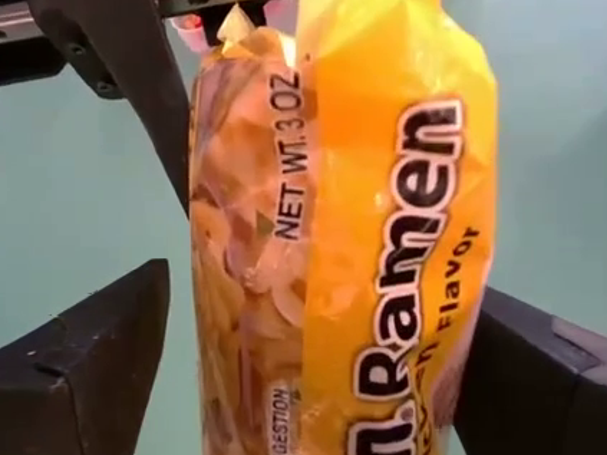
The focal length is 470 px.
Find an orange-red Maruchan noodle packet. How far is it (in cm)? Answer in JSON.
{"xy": [346, 118], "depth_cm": 6.1}
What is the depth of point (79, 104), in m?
0.421
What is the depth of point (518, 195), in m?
0.277
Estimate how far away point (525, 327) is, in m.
0.073
